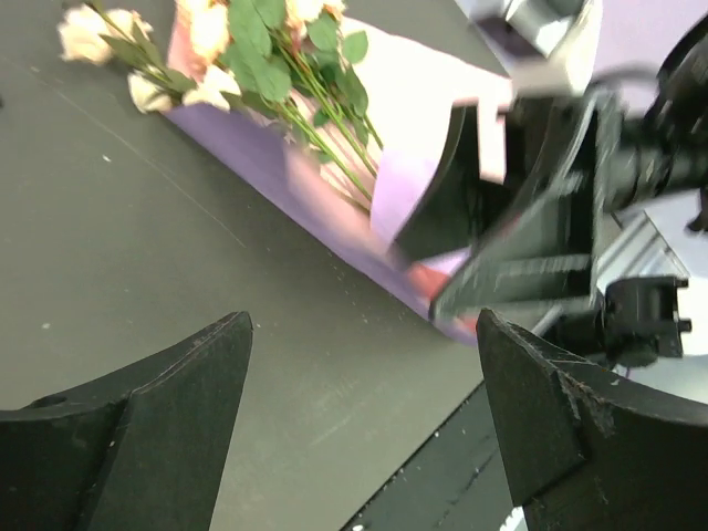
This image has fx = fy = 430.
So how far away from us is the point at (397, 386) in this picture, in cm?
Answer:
approximately 44.4 cm
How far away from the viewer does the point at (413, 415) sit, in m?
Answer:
approximately 0.441 m
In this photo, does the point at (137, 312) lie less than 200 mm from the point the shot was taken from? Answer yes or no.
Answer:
no
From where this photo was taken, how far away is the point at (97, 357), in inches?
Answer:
approximately 13.7 in
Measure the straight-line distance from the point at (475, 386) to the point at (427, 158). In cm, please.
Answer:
approximately 28.7 cm
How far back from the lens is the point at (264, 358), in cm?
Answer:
approximately 39.8 cm
